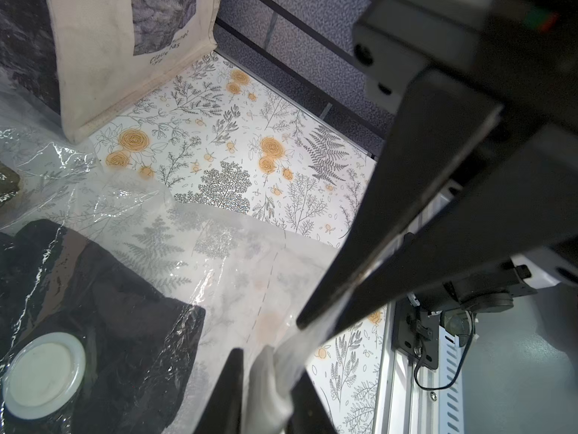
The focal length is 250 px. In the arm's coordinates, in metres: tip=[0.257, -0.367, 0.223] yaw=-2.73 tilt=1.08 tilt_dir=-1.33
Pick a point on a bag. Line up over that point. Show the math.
Bag: pixel (84, 50)
Going straight down, the gripper lands at: (258, 358)
Error right in the picture ≈ -0.171 m
Error up in the picture ≈ 0.279 m
Picture right, in the arm's axes = (cos(yaw), sin(yaw)) = (cos(-2.73), sin(-2.73)) = (-0.916, -0.400)
Picture up, in the arm's axes = (-sin(yaw), cos(yaw)) = (0.400, -0.916)
Move = error right × picture right + error up × picture up = -0.171 × (-0.916, -0.400) + 0.279 × (0.400, -0.916) = (0.268, -0.187) m
Target = tip + move = (0.257, -0.367) + (0.268, -0.187) = (0.525, -0.554) m
Length of the move = √(0.268² + (-0.187)²) = 0.327 m
Lined up to begin with (within 0.02 m)? 0.327 ≥ 0.02, so no
